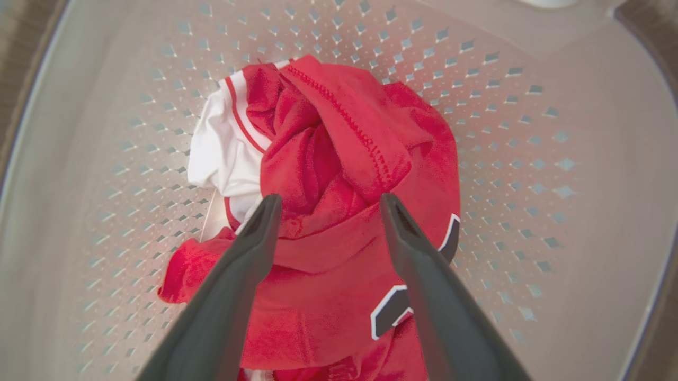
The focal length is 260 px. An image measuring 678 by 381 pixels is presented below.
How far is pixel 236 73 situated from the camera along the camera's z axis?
18.2 cm

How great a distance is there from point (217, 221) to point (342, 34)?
186 mm

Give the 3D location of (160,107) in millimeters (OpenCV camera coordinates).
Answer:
(-107, -45, 151)

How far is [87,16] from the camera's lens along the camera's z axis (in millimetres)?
95

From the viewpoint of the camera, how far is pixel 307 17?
0.452 feet

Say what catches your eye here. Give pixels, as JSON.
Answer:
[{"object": "red clothing", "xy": [344, 159]}]

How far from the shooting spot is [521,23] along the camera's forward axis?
3.74 inches

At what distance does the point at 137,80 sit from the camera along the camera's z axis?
129mm

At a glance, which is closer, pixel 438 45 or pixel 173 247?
pixel 438 45

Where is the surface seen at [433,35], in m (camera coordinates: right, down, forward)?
(0.044, -0.070, 0.121)

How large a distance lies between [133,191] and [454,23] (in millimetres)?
197

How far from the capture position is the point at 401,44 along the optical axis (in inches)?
5.37

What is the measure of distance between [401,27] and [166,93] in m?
0.14

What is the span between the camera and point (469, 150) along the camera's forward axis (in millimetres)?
163

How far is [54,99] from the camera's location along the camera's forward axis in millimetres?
99

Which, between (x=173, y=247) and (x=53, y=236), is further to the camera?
(x=173, y=247)

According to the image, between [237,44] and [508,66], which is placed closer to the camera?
[508,66]
